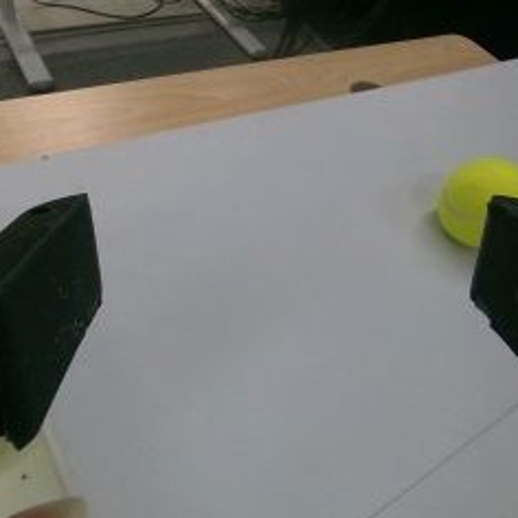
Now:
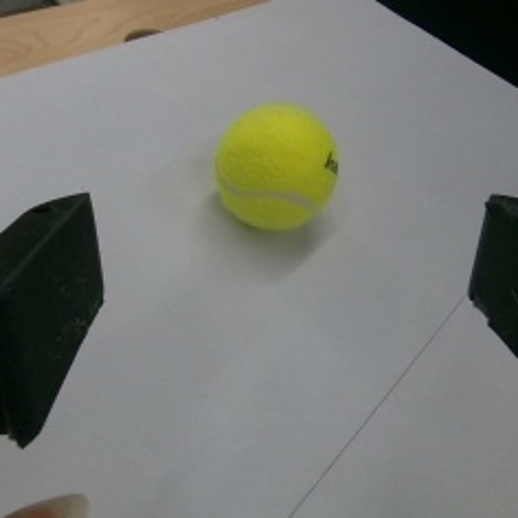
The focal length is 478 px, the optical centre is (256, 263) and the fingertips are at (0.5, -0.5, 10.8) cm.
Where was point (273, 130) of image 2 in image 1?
[498, 176]
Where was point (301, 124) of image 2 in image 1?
out of view
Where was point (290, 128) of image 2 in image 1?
[511, 176]
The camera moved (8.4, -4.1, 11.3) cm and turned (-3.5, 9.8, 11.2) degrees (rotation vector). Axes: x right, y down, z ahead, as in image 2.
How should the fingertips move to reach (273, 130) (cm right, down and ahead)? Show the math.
Match in image 1: (498, 176)
Lens distortion: small
With the camera's turn undone = (498, 176) rotated by (3.5, -9.8, -11.2) degrees = (383, 117)
Shift in x = 383 − 273 = 110 px
Pixels from centre = 383 − 256 = 127 px
Depth = (focal length × move right − pixels from centre × move ahead) ÷ shift = (478 × 8.4 − 127 × 11.3) ÷ 110 = (4015.2 − 1435.1) ÷ 110 = 2580.1 ÷ 110 = 23.5 cm
Right of the camera = (x − centre x) × depth ÷ focal length = (273 − 256) × 23.5 ÷ 478 = 0.8 cm
Down from the camera = (y − centre y) × depth ÷ focal length = (130 − 263) × 23.5 ÷ 478 = -6.5 cm
From the fingertips = (right, down, depth) − fingertips = (0.8, -6.5, 23.5) − (0.5, -0.5, 10.8) = (0.3, -6.0, 12.7) cm
Between the fingers? no
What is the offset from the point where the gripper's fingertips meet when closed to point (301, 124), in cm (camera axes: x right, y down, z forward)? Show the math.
Match in image 1: out of view, so can't triangulate
Depth by eye ≈ 23.5 cm
Right of the camera = (x − centre x) × depth ÷ focal length = (301 − 256) × 23.5 ÷ 478 = 2.2 cm
Down from the camera = (y − centre y) × depth ÷ focal length = (124 − 263) × 23.5 ÷ 478 = -6.8 cm
From the fingertips = (right, down, depth) − fingertips = (2.2, -6.8, 23.5) − (0.5, -0.5, 10.8) = (1.7, -6.3, 12.7) cm
Between the fingers? no
